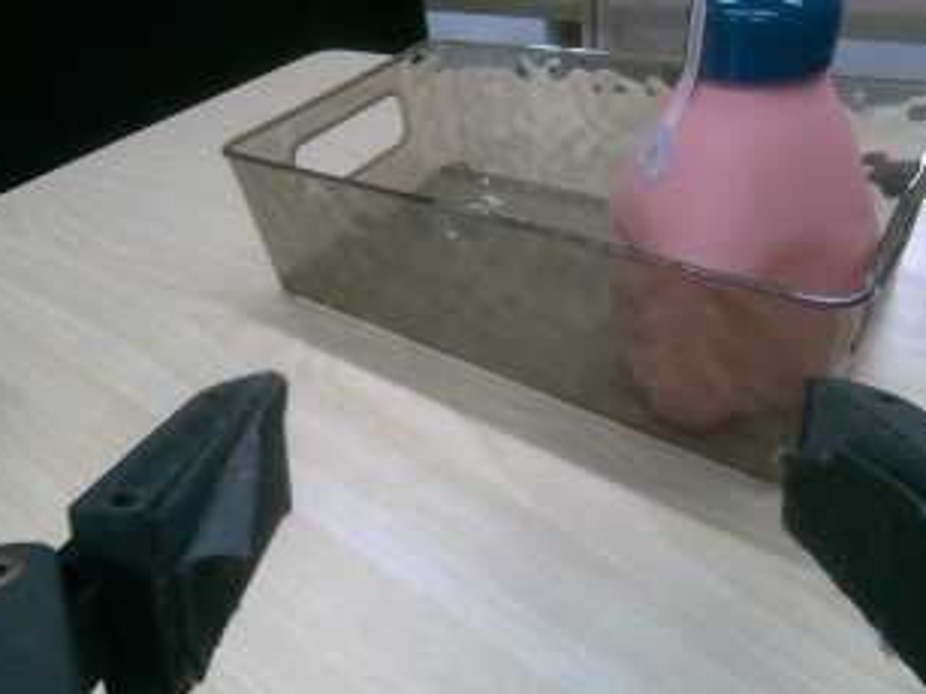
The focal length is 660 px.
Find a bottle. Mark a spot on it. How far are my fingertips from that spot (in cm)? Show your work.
Where the fingertips would meet: pixel (527, 400), depth ≈ 11.2 cm
Bottle: pixel (740, 200), depth ≈ 17.3 cm
Ahead = object depth - fingertip depth = 17.3 - 11.2 = 6.1 cm
Right of the fingertips ≈ 6.1 cm
Down from the fingertips ≈ -4.9 cm
Distance = sqrt(ahead^2 + right^2 + down^2) = sqrt(6.1^2 + 6.1^2 + (-4.9)^2) = 9.9 cm
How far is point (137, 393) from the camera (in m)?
0.29
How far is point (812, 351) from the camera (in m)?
0.17
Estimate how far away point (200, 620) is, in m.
0.07
